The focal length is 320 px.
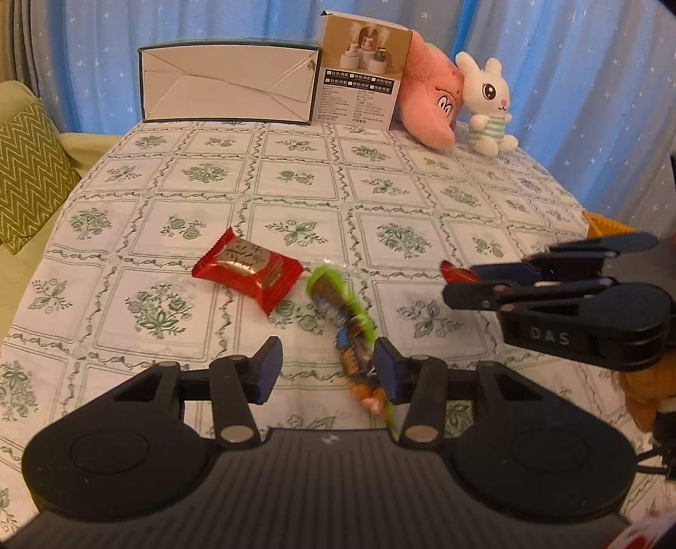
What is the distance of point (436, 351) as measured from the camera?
0.209 metres

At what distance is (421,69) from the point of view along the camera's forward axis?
1.400 ft

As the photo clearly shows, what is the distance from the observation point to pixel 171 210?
26.5 cm

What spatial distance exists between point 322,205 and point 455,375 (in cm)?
23.9

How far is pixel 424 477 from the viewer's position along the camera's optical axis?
4.7cm

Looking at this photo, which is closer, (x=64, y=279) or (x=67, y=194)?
(x=64, y=279)

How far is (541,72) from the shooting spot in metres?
0.567

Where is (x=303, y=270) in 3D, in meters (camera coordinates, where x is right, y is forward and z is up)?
(-0.020, 0.243, -0.002)

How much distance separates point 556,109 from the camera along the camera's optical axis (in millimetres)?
620

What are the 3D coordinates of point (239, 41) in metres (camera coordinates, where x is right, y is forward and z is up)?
(-0.129, 0.352, 0.321)

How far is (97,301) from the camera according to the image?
186 mm

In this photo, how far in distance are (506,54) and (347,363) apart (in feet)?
2.497

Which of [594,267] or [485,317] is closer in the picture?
[594,267]

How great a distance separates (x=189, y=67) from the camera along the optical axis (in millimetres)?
354

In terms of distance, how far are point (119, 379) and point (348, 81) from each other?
1.540ft

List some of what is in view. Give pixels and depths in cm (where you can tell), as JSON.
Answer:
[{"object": "pink plush", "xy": [431, 105], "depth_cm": 44.1}, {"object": "white bunny", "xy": [488, 105], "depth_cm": 43.5}, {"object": "printed carton", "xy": [363, 93], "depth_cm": 43.8}, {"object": "orange container", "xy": [604, 226]}, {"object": "larger red packet", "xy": [249, 270], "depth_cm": 19.8}, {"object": "green-edged snack bag", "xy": [344, 314], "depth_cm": 18.2}]

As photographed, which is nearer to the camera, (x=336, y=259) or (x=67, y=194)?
(x=336, y=259)

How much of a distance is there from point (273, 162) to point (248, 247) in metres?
0.172
